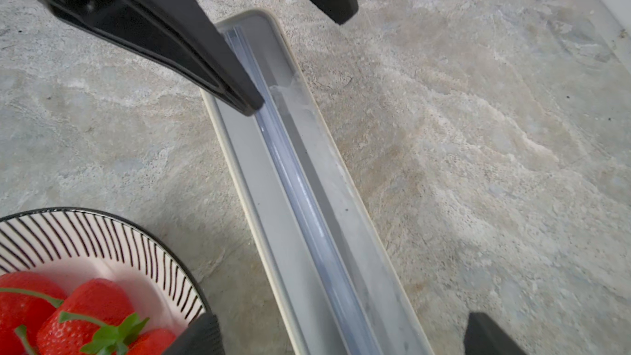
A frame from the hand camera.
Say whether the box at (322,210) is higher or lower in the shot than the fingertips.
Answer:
Higher.
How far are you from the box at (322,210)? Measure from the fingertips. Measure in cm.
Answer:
About 5 centimetres.
